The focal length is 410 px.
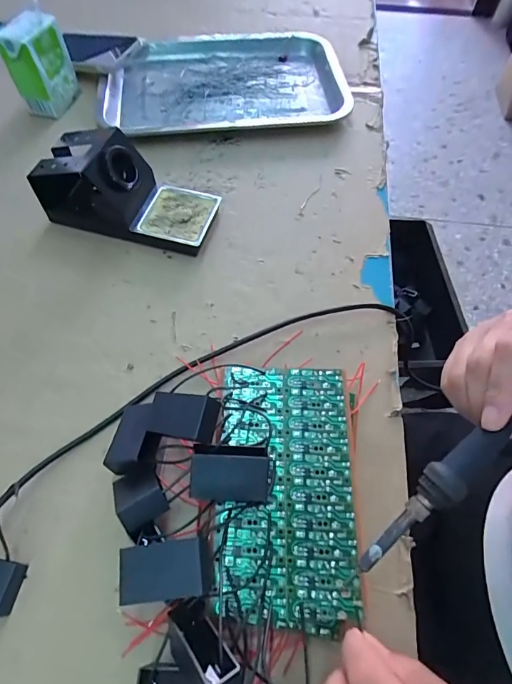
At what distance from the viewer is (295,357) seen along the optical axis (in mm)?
343

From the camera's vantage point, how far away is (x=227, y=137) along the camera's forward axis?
48.1 cm

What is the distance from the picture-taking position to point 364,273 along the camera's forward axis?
39.1cm

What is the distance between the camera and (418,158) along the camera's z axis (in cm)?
159.2

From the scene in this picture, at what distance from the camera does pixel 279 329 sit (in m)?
0.351

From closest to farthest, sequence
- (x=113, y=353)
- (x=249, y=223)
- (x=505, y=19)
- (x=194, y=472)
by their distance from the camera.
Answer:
(x=194, y=472) → (x=113, y=353) → (x=249, y=223) → (x=505, y=19)

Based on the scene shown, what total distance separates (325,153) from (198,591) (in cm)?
44.7

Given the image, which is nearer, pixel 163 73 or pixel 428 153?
pixel 163 73

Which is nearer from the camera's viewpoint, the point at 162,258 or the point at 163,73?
the point at 162,258

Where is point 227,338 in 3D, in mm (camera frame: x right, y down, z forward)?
(-24, -3, 353)

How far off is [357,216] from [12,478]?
1.268 feet

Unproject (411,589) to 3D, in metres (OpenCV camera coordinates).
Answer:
(0.100, 0.159, 0.261)

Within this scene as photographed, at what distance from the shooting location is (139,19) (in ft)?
2.880

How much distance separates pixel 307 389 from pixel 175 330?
0.131 metres

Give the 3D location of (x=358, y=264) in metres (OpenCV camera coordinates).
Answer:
(0.099, -0.075, 0.395)

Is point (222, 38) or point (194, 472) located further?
point (222, 38)

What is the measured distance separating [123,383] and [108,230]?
0.164 metres

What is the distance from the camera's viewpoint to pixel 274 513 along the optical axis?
0.864 ft

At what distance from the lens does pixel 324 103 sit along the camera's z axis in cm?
51.2

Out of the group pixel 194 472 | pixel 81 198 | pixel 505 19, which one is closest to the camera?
pixel 194 472

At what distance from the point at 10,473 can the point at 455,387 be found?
1.033ft

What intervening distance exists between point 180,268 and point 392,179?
1.420m

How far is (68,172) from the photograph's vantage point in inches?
14.08
